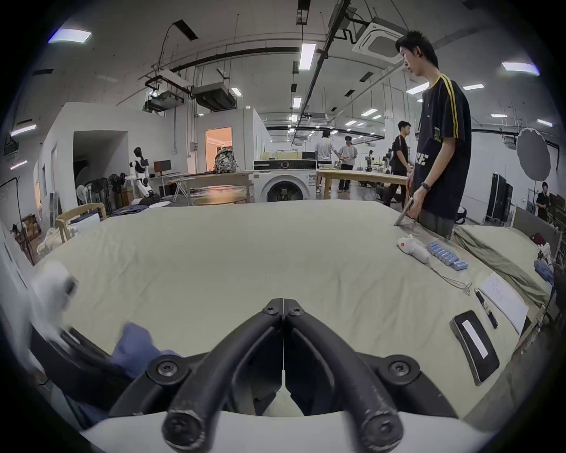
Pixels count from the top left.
Compute the depth of the point at (356, 349) in camera coordinates.
A: 11 cm
B: 19 cm
C: 7 cm
Answer: B
What's the camera depth reading for the point at (240, 196)?
A: 69 cm
B: 113 cm
C: 186 cm
D: 42 cm
Answer: C
The point at (142, 161) and the point at (302, 223): which of them is farther from the lens?
A: the point at (142, 161)
B: the point at (302, 223)
Answer: A
Depth check: which is nearer the camera, the point at (261, 135) or the point at (342, 218)?
A: the point at (261, 135)
B: the point at (342, 218)
Answer: B
Looking at this photo, what's the depth of the point at (359, 309)?
A: 38 cm
B: 53 cm
C: 76 cm
D: 27 cm
Answer: D
